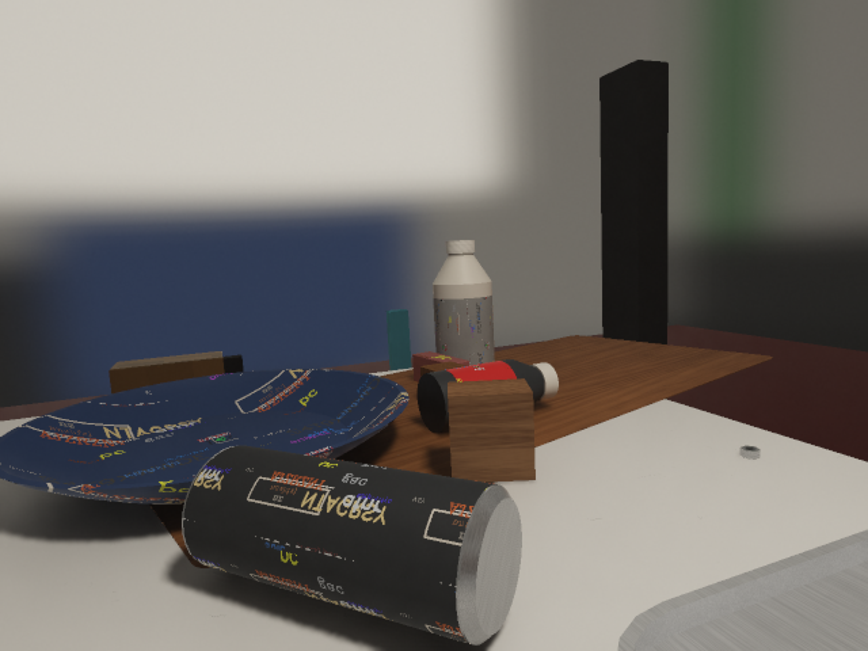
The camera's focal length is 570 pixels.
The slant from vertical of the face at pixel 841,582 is 90°.
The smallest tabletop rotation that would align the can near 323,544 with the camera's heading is 62°.
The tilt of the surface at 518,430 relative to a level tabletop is 90°.
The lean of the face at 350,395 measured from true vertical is 58°.
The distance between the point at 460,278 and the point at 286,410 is 209 mm.
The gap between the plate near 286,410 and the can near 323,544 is 7 mm.
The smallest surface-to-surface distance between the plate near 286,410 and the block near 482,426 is 31 mm.
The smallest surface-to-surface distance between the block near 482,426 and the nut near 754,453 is 131 mm.
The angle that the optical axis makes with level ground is 8°.
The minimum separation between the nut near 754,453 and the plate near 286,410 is 212 mm.
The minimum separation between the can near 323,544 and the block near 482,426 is 85 mm.
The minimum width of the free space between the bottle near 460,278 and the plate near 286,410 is 113 mm.
